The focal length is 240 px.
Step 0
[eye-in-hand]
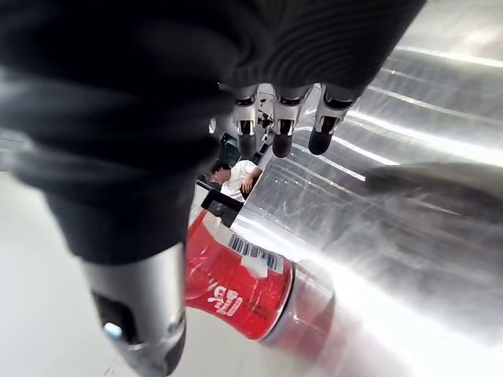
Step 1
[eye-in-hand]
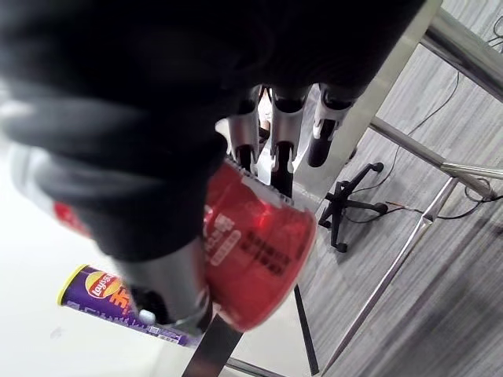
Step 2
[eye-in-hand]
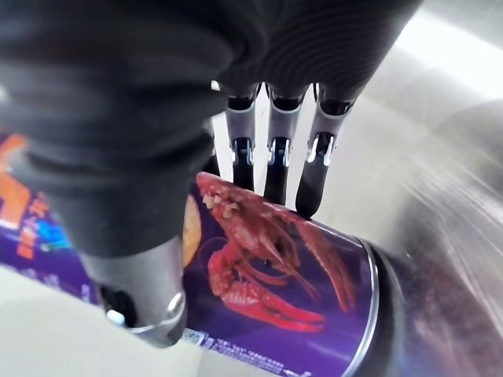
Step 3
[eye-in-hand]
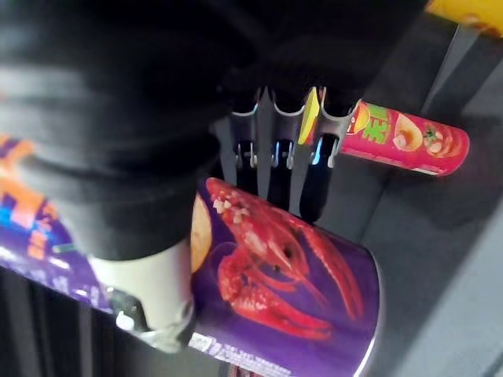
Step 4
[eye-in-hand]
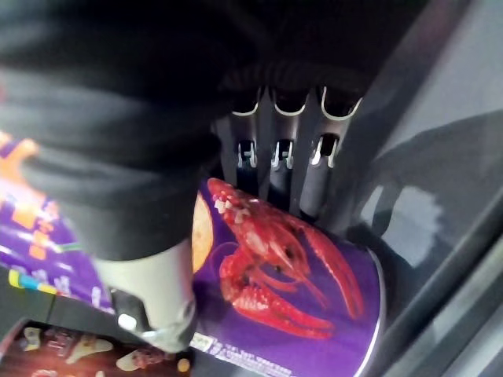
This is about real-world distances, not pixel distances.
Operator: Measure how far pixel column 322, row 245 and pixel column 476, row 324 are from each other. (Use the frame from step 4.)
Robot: ~0.068 m.
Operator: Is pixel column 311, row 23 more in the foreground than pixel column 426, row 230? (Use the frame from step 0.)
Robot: Yes.
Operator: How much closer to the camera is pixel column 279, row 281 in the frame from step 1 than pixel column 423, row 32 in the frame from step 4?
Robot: 0.052 m.
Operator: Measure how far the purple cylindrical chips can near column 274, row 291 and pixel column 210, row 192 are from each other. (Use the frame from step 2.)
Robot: ~0.050 m.
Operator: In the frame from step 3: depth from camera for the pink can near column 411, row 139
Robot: ~0.295 m.
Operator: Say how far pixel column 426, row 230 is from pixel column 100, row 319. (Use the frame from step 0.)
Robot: ~0.217 m.
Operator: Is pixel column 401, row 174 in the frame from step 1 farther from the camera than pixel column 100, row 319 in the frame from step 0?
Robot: Yes.
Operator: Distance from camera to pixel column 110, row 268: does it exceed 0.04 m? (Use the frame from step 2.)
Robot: Yes.
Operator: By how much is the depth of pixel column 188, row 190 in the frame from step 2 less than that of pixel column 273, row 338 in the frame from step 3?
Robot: 0.028 m.
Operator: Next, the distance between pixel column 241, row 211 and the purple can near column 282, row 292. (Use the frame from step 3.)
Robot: ~0.037 m.
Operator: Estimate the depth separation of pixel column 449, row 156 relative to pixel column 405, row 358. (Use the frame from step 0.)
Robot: ~0.028 m.
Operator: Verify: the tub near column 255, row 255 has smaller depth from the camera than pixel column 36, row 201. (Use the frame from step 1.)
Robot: No.
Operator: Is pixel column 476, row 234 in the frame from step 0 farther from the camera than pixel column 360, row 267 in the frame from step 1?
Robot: No.
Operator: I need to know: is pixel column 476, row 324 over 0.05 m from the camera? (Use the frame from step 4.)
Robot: Yes.
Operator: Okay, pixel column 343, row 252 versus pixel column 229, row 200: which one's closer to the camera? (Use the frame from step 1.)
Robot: Pixel column 229, row 200.
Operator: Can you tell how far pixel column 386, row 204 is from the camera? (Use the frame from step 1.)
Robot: ~1.191 m.
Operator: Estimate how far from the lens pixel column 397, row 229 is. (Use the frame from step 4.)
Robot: ~0.130 m.
